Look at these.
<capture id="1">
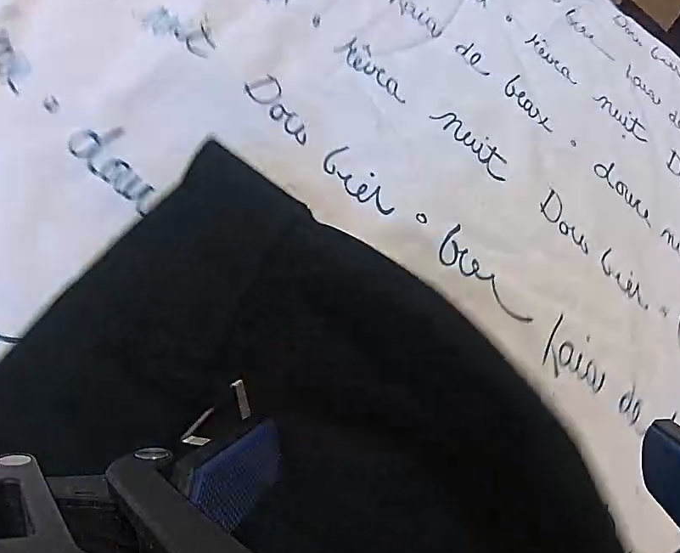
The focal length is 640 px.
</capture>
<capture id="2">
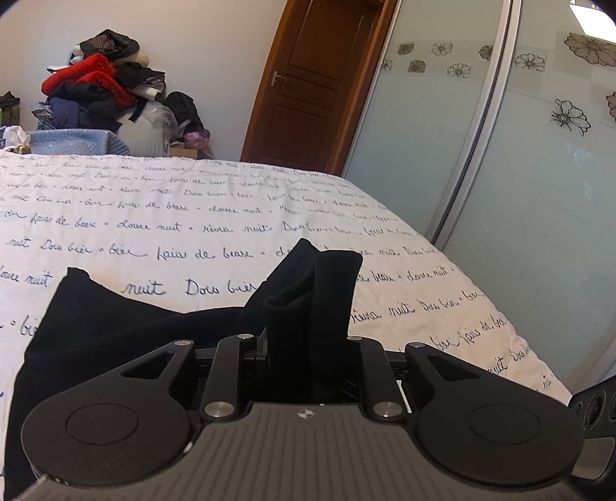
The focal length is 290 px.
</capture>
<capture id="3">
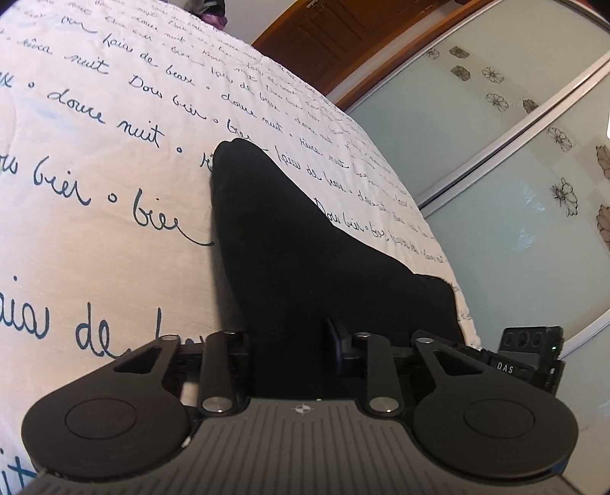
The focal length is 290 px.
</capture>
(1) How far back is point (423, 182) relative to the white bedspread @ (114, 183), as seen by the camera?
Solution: Close to 92.1 cm.
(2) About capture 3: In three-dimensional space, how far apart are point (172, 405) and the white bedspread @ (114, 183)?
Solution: The distance is about 11.4 cm.
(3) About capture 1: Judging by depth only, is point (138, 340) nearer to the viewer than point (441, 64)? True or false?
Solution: true
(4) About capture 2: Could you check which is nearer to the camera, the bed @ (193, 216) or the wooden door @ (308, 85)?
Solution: The bed sits closer.
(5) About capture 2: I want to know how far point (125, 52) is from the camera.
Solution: That's 125.0 cm.
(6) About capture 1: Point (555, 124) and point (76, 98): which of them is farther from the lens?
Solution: I'd go with point (555, 124).
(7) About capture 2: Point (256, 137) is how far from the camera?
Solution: That's 231.7 cm.
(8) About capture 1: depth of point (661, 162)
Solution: Its depth is about 37.9 cm.
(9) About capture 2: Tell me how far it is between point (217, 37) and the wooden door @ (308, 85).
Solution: Roughly 92.1 cm.
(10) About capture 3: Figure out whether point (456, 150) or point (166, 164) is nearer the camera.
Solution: Point (166, 164) is in front.
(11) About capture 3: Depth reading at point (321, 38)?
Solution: About 191.0 cm from the camera.
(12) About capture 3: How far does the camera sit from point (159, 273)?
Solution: Around 11.4 cm.
